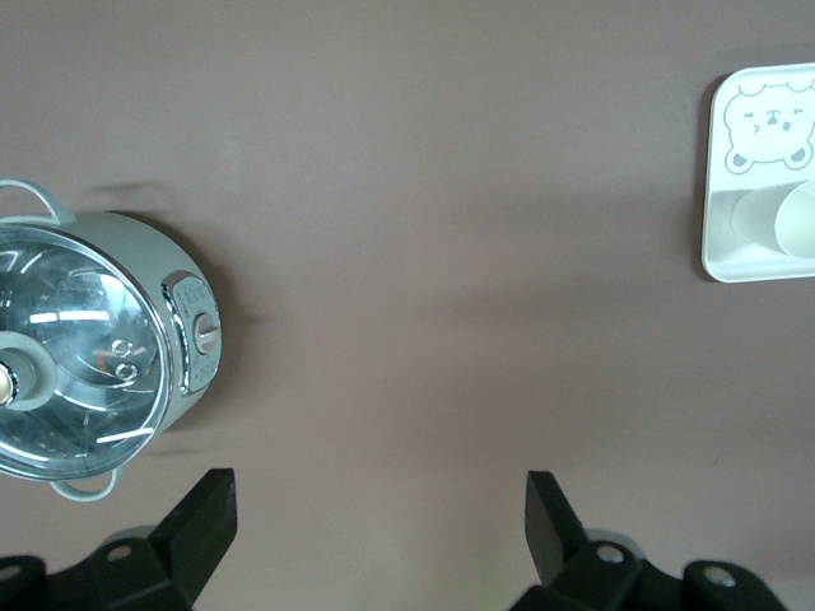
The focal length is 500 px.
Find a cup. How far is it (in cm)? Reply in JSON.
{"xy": [796, 219], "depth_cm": 45.5}
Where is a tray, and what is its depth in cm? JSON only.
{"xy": [760, 126], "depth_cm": 51.5}
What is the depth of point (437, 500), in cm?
62.7
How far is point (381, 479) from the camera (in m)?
0.619
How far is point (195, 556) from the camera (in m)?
0.123
